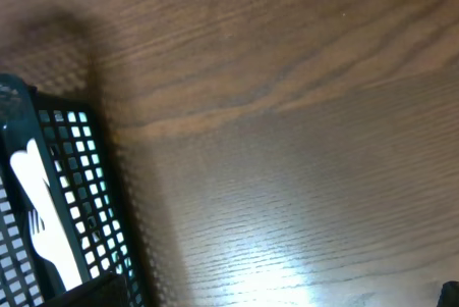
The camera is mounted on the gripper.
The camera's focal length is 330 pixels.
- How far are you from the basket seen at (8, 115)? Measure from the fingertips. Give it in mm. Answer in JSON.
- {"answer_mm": 329}
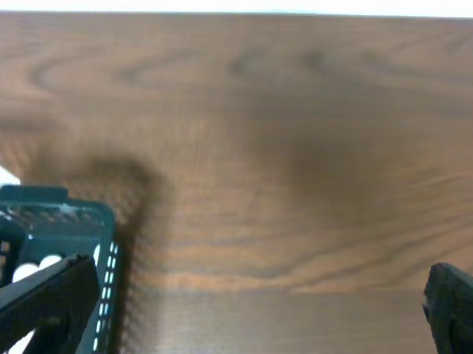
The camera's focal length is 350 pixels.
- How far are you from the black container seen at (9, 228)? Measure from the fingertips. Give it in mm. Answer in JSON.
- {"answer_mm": 315}
